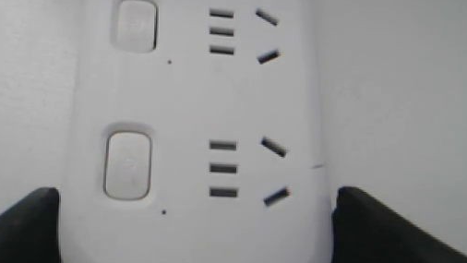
Query: Estimate the camera's range to the power strip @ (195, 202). A rough figure will do.
Result: 11 centimetres
